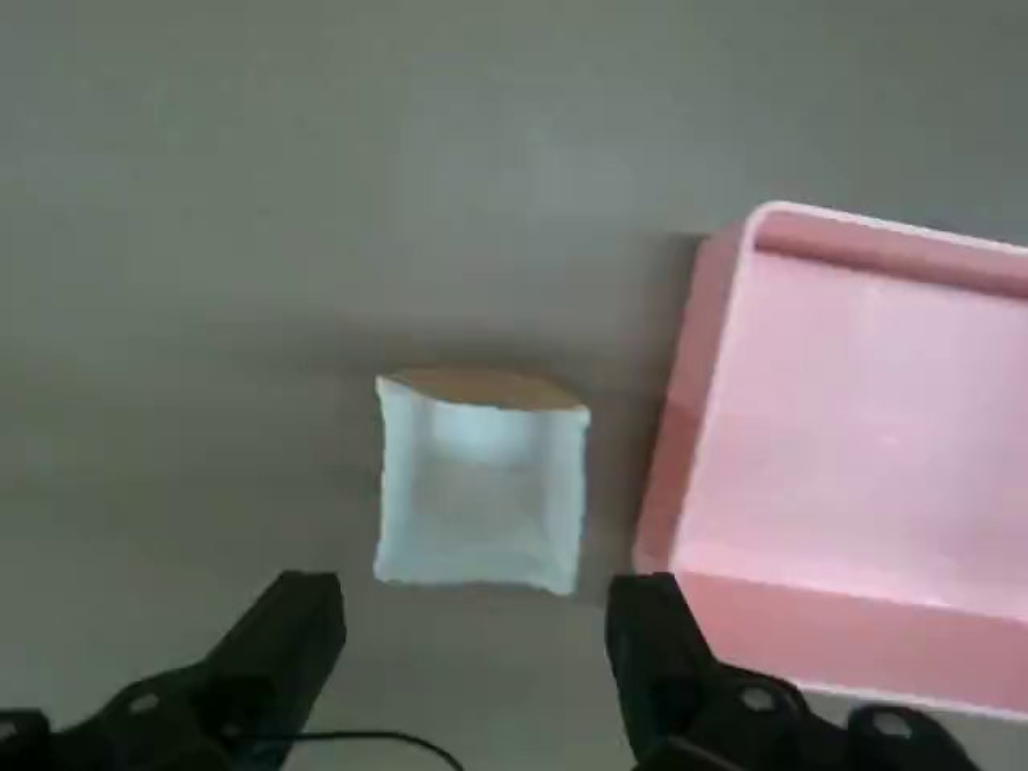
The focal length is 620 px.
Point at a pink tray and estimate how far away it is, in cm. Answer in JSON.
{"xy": [869, 452], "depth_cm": 40.6}
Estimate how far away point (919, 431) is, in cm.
40.4
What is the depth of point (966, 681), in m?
0.350
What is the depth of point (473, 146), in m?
0.365
